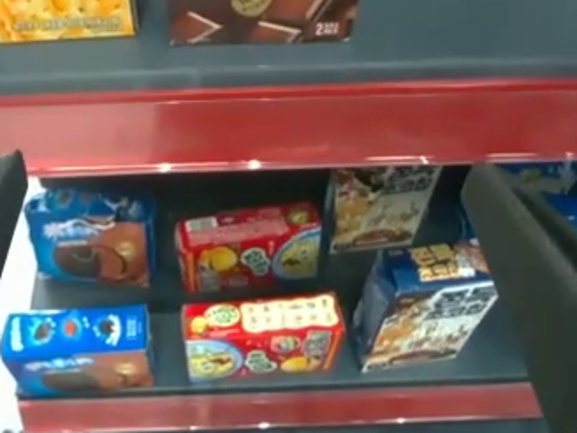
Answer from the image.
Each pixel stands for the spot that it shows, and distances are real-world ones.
(1) How much is the distance from pixel (120, 398) to pixel (340, 57)? No need to be exact. Write numbers in words.
Solution: Forty-three centimetres
(2) What distance is pixel (143, 198) from the camera at? No need to be exact. Write numbers in words.
Solution: Fifty-nine centimetres
(3) How far apart are pixel (270, 18) and pixel (542, 115) in real space, point to point? No need to be exact. Write numbers in words.
Solution: Thirteen centimetres
(4) How far back from the lens is pixel (270, 18)? No need to be exact. Write numbers in words.
Solution: Twenty-five centimetres
(5) Report the point-to-point distance between pixel (278, 62) and pixel (498, 37). No need to be exact. Write numbers in words.
Solution: Eleven centimetres
(6) What's the camera's distance to pixel (278, 62)? No need to be exact. Write numbers in words.
Solution: Twenty-five centimetres
(7) How much distance separates the camera from pixel (120, 398)? No need to be exact. Write numbers in words.
Solution: Fifty-six centimetres
